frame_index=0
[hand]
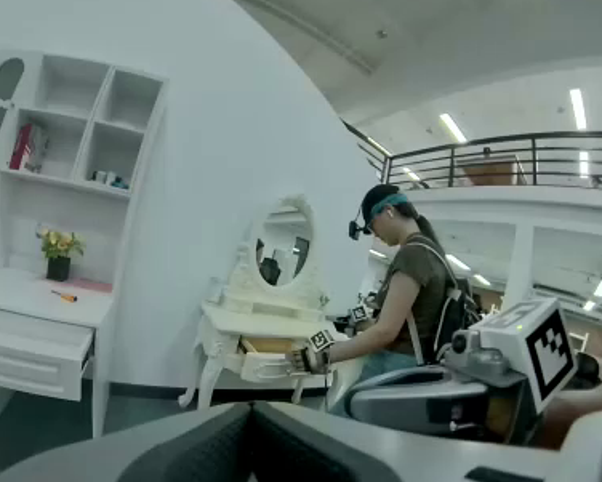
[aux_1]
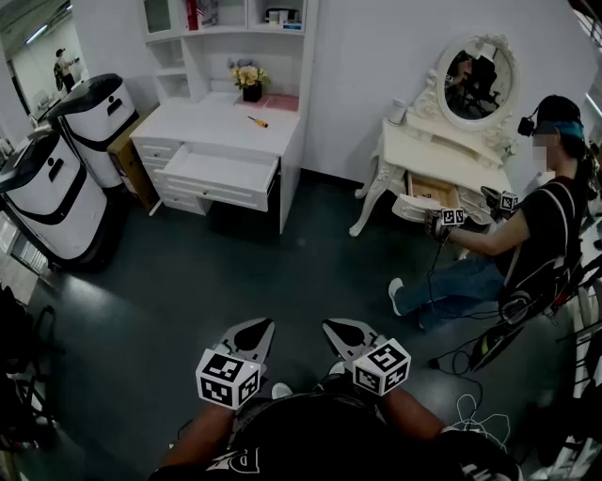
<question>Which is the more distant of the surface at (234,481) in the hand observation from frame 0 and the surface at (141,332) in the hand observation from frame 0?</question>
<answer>Of the surface at (234,481) in the hand observation from frame 0 and the surface at (141,332) in the hand observation from frame 0, the one farther from the camera is the surface at (141,332) in the hand observation from frame 0.</answer>
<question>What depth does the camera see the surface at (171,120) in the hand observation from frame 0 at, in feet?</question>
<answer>The surface at (171,120) in the hand observation from frame 0 is at a depth of 4.3 feet.</answer>
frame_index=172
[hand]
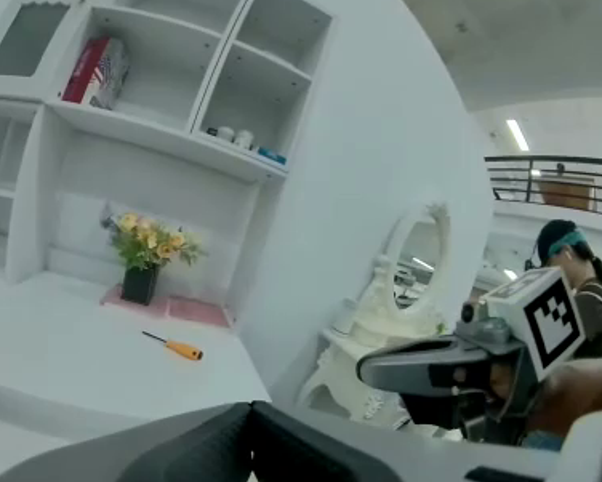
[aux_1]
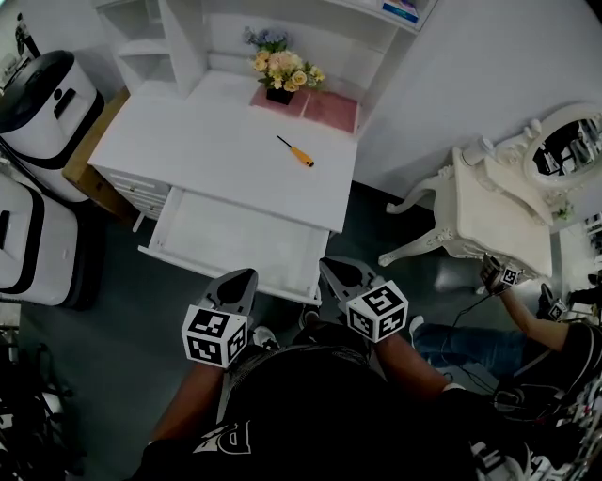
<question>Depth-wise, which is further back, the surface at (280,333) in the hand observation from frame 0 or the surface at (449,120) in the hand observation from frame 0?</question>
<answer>Comparing the surface at (280,333) in the hand observation from frame 0 with the surface at (449,120) in the hand observation from frame 0, the object at greater depth is the surface at (449,120) in the hand observation from frame 0.</answer>
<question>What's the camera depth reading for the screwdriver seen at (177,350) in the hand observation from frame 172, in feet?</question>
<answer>The screwdriver seen at (177,350) in the hand observation from frame 172 is at a depth of 1.5 feet.</answer>
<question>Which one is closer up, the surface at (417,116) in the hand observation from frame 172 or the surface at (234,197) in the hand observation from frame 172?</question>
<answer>Of the two, the surface at (417,116) in the hand observation from frame 172 and the surface at (234,197) in the hand observation from frame 172, the one nearest the camera is the surface at (234,197) in the hand observation from frame 172.</answer>
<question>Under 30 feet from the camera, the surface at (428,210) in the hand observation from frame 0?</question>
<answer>yes</answer>
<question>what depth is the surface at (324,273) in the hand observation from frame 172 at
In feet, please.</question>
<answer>The depth of the surface at (324,273) in the hand observation from frame 172 is 3.7 feet.</answer>
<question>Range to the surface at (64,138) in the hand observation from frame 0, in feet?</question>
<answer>Along the camera's viewing axis, the surface at (64,138) in the hand observation from frame 0 is 3.1 feet out.</answer>
